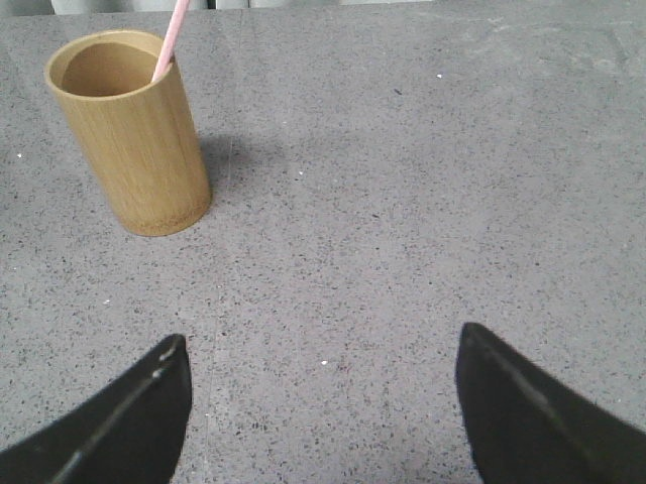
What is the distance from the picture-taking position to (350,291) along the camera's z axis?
0.358m

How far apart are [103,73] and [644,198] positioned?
17.04 inches

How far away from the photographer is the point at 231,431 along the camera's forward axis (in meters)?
0.297

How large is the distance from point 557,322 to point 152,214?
0.973ft

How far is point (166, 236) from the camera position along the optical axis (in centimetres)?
39.1

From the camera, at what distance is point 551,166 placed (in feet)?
1.443

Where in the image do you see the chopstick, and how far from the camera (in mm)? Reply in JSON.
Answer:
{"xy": [170, 38], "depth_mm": 302}

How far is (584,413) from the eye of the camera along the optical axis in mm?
76

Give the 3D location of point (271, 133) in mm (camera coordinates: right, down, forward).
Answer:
(-47, -92, 474)

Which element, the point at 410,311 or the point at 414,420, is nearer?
the point at 414,420

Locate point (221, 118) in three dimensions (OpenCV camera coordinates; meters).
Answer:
(-0.096, -0.110, 0.488)

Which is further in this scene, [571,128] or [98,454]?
[571,128]

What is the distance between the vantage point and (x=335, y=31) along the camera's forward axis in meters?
0.592

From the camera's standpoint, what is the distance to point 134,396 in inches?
3.33

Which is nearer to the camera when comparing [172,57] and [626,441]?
[626,441]

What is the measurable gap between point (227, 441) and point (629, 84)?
20.29 inches

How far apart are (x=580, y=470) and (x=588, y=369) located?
296 mm

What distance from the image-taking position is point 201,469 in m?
0.284
